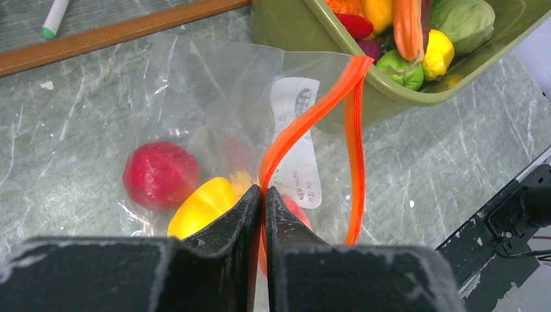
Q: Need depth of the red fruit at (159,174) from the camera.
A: About 282 millimeters
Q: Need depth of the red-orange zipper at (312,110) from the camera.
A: About 146 millimeters
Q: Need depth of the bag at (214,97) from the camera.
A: About 374 millimeters
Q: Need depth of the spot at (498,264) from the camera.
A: About 424 millimeters
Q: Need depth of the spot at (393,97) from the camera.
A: About 252 millimeters
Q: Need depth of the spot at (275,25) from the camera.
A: About 329 millimeters
